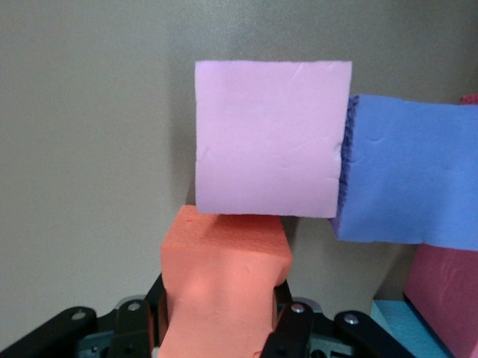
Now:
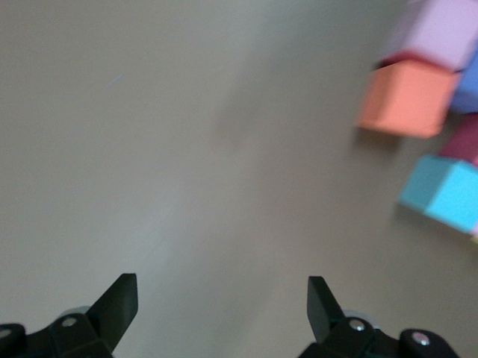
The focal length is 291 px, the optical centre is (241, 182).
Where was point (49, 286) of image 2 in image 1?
out of view
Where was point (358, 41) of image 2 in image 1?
[171, 166]
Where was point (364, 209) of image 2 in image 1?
out of view
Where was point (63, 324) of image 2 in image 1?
on the gripper
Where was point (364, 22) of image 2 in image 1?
[166, 133]
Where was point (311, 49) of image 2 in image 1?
[105, 209]
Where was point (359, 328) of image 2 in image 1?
on the gripper
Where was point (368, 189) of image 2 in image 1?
out of view
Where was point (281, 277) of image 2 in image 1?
out of view
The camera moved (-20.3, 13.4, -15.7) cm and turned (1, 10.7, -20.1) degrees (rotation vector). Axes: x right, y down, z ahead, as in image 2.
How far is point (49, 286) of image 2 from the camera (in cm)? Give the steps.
Match in image 1: out of view, so can't triangulate
Depth by eye ≈ 37.9 cm
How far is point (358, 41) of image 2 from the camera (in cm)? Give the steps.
Match in image 1: (171, 166)
Lens distortion: small
Without the rotation = (171, 166) rotated by (-1, -10.7, 20.1) degrees = (121, 136)
Disparity in x = 121 − 358 = -237 px
Pixels from centre = 121 − 241 = -120 px
Depth = (focal length × move right − pixels from centre × move ahead) / disparity = (291 × (-20.3) − (-120) × (-15.7)) / (-237) = (-5907.3 − 1884) / (-237) = -7791.3 / (-237) = 32.9 cm
